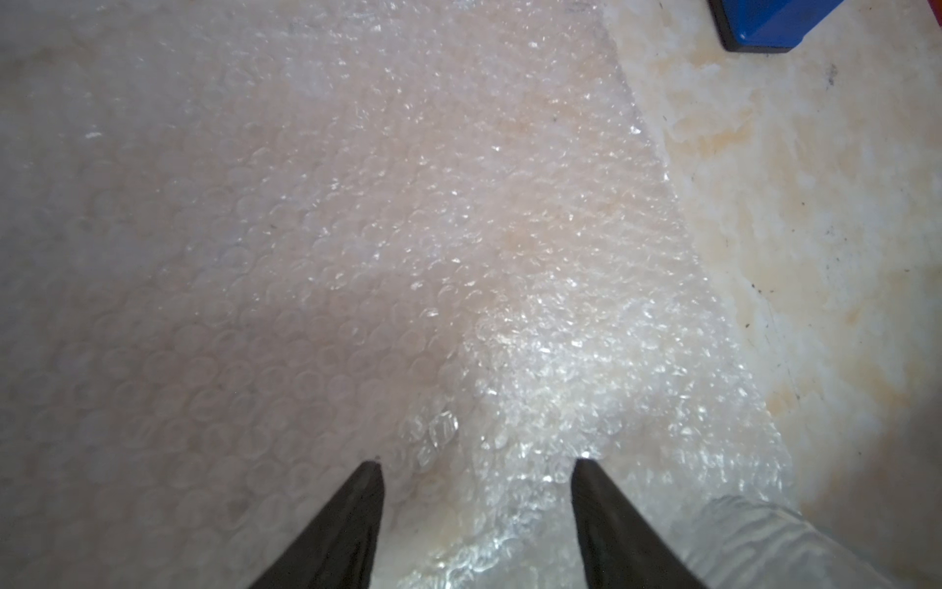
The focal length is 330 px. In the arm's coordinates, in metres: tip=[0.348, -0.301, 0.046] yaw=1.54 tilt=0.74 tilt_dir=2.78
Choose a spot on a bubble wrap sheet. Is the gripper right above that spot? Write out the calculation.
Bubble wrap sheet: at (345, 238)
Going straight down, the gripper lands at: (451, 453)
Error right in the image ≈ -0.043 m
Error up in the image ≈ 0.075 m
Image right, in the arm's axes = (cos(yaw), sin(yaw)) = (cos(1.54), sin(1.54)) = (0.031, 1.000)
Image up, in the arm's axes = (-sin(yaw), cos(yaw)) = (-1.000, 0.031)
Move = error right × image right + error up × image up = -0.043 × (0.031, 1.000) + 0.075 × (-1.000, 0.031) = (-0.076, -0.041) m
New position = tip + move = (0.348, -0.301) + (-0.076, -0.041) = (0.272, -0.342) m
Length of the move = √((-0.076)² + (-0.041)²) = 0.086 m
Lined up (within 0.02 m)? 0.086 ≥ 0.02, so no
